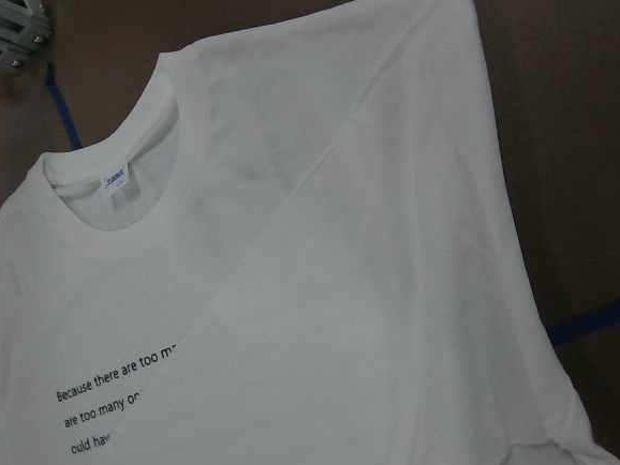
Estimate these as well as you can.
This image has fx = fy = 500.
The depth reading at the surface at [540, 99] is 26.3 centimetres.
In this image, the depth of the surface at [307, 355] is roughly 31.8 centimetres.
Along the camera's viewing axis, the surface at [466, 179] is 27.8 centimetres out.
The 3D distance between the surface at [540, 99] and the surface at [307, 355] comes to 20.0 centimetres.
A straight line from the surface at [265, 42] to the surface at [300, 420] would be 25.1 centimetres long.
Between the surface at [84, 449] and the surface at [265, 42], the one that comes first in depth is the surface at [265, 42].
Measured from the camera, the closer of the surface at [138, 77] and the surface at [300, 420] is the surface at [300, 420].
